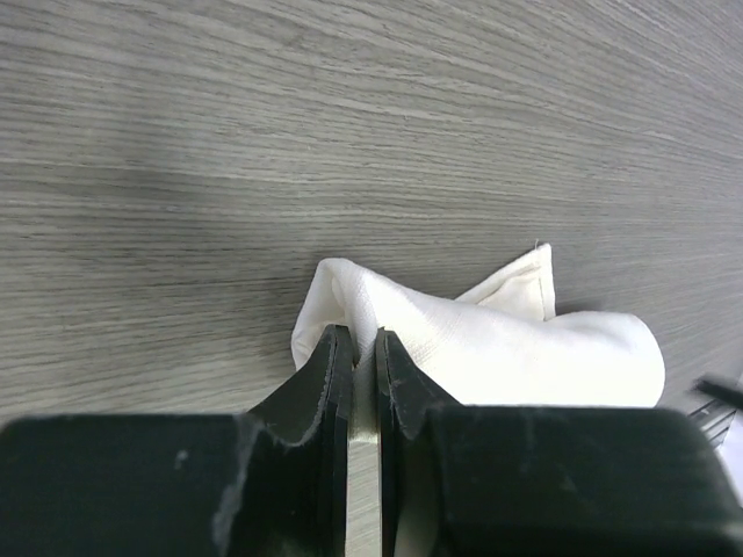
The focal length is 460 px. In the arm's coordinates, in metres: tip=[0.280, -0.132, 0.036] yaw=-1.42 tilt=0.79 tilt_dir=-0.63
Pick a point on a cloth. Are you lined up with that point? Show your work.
Cloth: pixel (493, 345)
Going straight down, the gripper lands at: (331, 316)
Gap right in the picture ≈ 0.059 m
Gap up in the picture ≈ -0.018 m
Picture right, in the arm's axes = (cos(yaw), sin(yaw)) = (cos(-1.42), sin(-1.42)) = (0.150, -0.989)
Picture up, in the arm's axes = (-sin(yaw), cos(yaw)) = (0.989, 0.150)
Move = gap right * picture right + gap up * picture up = 0.059 * (0.150, -0.989) + (-0.018) * (0.989, 0.150) = (-0.009, -0.061) m
Target = tip + move = (0.280, -0.132) + (-0.009, -0.061) = (0.271, -0.193) m
Length of the move = sqrt((-0.009)^2 + (-0.061)^2) = 0.062 m
Lined up (within 0.02 m)? 0.062 >= 0.02, so no
